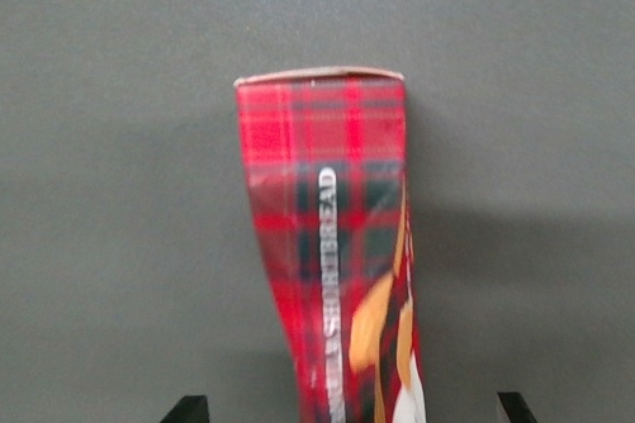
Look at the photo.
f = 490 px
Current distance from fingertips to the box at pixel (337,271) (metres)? It measures 0.071 metres.
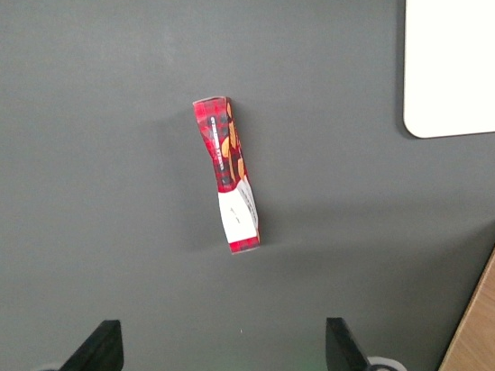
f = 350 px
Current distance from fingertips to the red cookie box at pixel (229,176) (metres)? It measures 0.336 metres.
